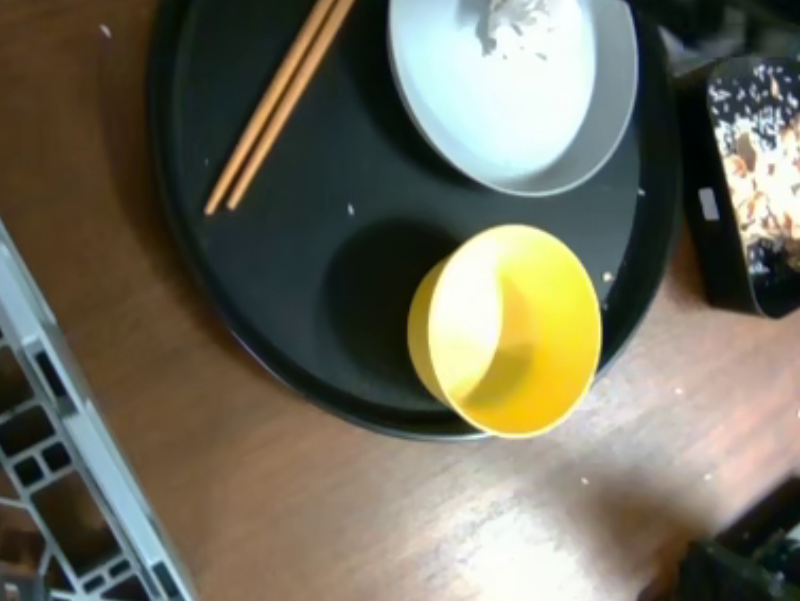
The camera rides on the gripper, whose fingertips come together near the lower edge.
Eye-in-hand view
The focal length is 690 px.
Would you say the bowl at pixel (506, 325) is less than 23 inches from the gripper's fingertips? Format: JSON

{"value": true}

